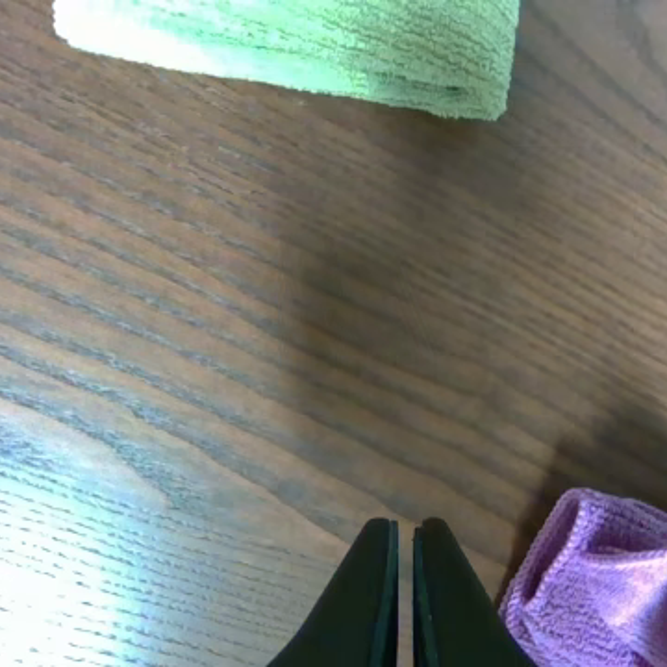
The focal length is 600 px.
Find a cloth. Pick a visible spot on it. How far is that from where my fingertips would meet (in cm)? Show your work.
Where the fingertips would meet: pixel (395, 547), depth ~ 9.5 cm
Cloth: pixel (415, 54), depth ~ 19.7 cm
Ahead = object depth - fingertip depth = 19.7 - 9.5 = 10.2 cm
Right of the fingertips ~ 0.6 cm
Down from the fingertips ~ -12.5 cm
Straight-line distance = sqrt(ahead**2 + right**2 + down**2) = sqrt(10.2**2 + 0.6**2 + (-12.5)**2) = 16.1 cm
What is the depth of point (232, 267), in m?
0.201
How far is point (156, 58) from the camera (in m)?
0.191
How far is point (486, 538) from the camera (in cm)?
22.4
